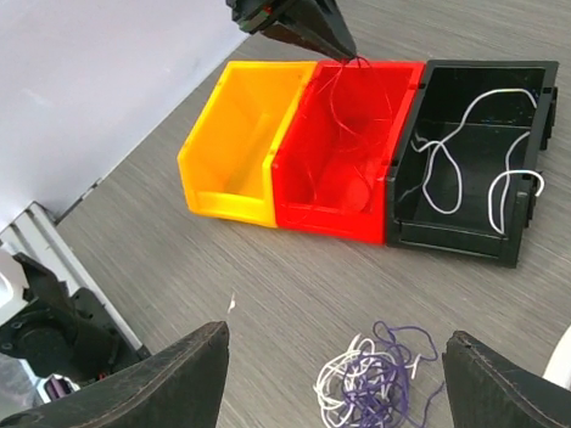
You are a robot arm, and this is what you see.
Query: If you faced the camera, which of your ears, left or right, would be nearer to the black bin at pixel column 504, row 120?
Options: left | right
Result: left
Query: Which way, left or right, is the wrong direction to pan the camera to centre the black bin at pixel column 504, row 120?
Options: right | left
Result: left
